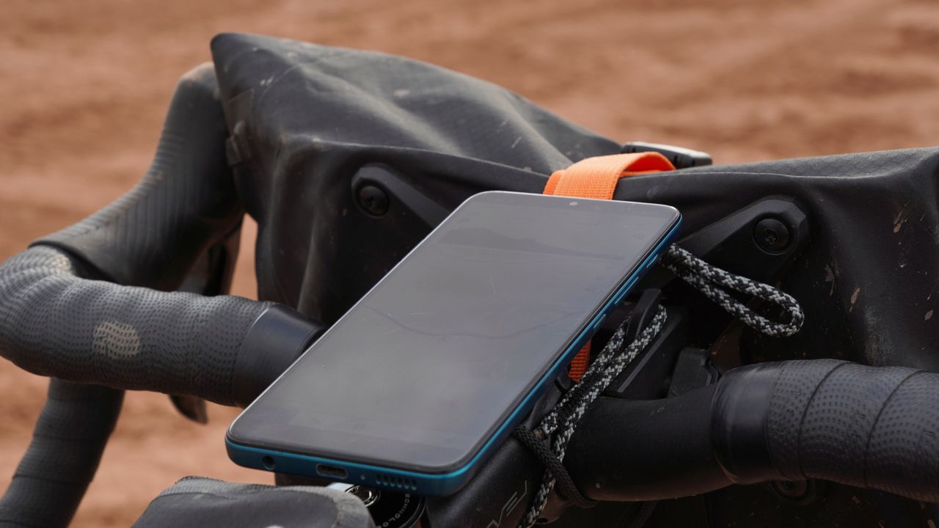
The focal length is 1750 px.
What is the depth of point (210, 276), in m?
0.861
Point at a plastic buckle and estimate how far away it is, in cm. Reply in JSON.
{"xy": [670, 153], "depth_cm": 72.8}
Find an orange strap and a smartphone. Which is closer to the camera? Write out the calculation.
Orange strap: at (601, 188), depth: about 63.0 cm
Smartphone: at (452, 342), depth: about 55.4 cm
Depths: 55.4 < 63.0
Answer: smartphone
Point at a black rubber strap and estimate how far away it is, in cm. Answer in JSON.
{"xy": [553, 467], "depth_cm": 55.6}
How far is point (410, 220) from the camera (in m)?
0.671
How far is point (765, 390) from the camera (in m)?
0.535
